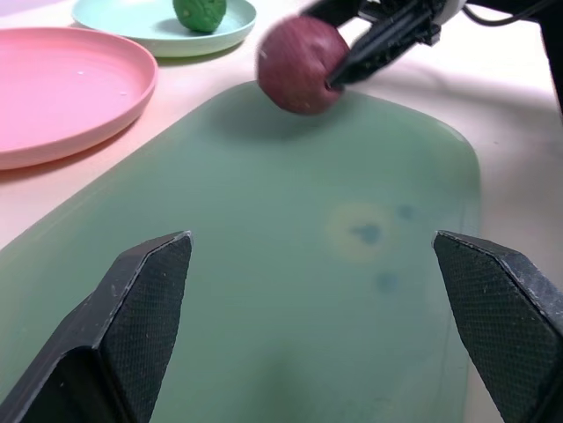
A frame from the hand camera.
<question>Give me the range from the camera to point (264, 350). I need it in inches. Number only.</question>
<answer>5.4</answer>
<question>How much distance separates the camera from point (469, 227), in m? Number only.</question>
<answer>0.199</answer>
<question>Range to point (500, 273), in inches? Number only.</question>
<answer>2.8</answer>
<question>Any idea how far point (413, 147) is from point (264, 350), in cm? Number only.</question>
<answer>18.3</answer>
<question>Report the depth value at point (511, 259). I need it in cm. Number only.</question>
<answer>7.2</answer>
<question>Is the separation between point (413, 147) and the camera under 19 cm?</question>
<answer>No</answer>
